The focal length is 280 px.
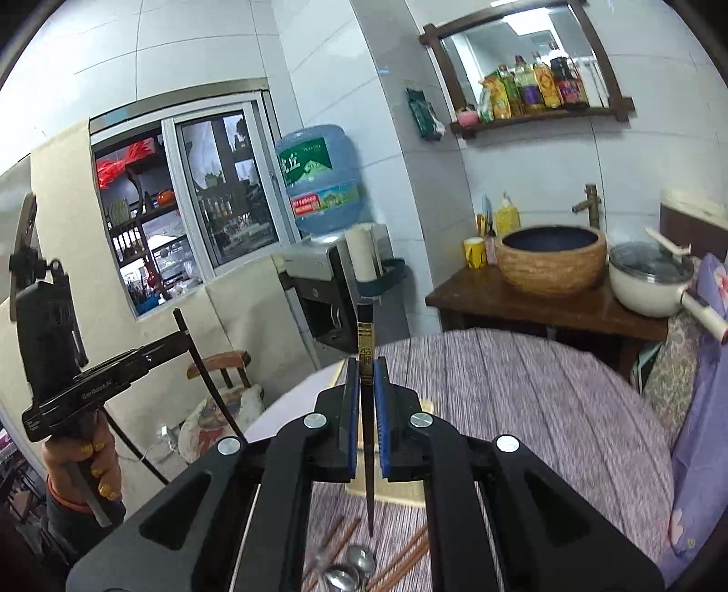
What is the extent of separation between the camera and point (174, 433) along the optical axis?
0.785 m

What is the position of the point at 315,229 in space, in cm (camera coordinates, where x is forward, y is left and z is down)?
(96.8, 17.5, -23.0)

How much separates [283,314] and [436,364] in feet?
2.452

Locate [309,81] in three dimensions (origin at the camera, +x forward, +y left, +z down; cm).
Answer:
(93.5, 23.9, -91.4)

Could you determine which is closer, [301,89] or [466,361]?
[466,361]

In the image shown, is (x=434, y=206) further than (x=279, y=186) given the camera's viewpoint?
No

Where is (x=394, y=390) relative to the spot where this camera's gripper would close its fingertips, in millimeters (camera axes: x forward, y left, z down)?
(-36, -9, -3)

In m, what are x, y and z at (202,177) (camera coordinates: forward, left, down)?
(0.916, 0.652, -0.466)

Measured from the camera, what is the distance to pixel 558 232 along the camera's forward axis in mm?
803

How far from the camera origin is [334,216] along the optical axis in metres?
0.930

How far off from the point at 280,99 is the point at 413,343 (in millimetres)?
1158

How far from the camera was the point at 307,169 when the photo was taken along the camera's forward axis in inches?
33.17

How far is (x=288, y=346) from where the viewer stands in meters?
1.163

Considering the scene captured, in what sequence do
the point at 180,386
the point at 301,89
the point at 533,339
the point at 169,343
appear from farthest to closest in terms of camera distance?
1. the point at 301,89
2. the point at 180,386
3. the point at 533,339
4. the point at 169,343

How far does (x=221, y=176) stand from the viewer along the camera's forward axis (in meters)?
0.977

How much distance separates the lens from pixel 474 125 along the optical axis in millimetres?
868

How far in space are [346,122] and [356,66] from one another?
0.235 m

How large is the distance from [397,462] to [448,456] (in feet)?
0.045

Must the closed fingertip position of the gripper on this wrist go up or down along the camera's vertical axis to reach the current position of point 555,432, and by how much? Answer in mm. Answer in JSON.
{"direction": "down", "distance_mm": 179}

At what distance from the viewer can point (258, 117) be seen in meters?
0.968

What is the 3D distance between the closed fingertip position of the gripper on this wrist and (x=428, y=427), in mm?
59

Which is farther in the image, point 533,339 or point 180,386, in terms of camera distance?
point 180,386

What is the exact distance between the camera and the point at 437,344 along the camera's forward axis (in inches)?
25.74

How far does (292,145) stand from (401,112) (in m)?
0.384

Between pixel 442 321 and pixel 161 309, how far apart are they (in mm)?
1045

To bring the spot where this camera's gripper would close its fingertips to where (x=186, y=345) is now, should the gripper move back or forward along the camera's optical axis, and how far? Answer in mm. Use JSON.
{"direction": "forward", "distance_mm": 63}

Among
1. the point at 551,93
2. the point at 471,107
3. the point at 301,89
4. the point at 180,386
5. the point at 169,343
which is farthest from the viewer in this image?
the point at 301,89
